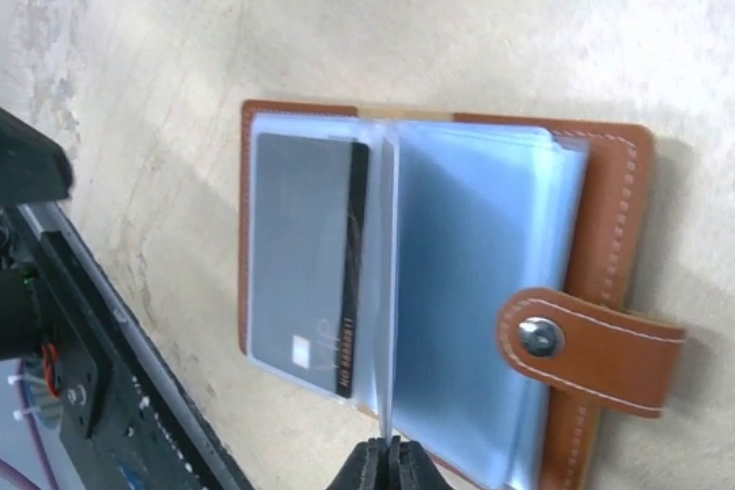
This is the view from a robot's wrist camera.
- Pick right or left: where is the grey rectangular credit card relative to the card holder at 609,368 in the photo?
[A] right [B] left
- [B]
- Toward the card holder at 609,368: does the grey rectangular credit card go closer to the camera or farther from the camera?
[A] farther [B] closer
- [B]
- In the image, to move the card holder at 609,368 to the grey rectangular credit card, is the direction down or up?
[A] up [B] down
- [A]
